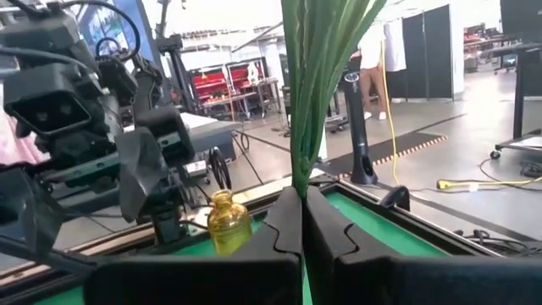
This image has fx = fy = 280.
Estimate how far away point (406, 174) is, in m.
2.740
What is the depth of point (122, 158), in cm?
23.7
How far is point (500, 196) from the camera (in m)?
2.058
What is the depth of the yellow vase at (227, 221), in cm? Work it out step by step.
Real size ≈ 6.5 cm
Edge pixels: (208, 227), (249, 215)
Size in the image = sqrt((249 - 208)^2 + (227 - 215)^2) = 43 px
Distance = focal length * real size / size in the image = 280 * 6.5 / 43 = 42.3 cm
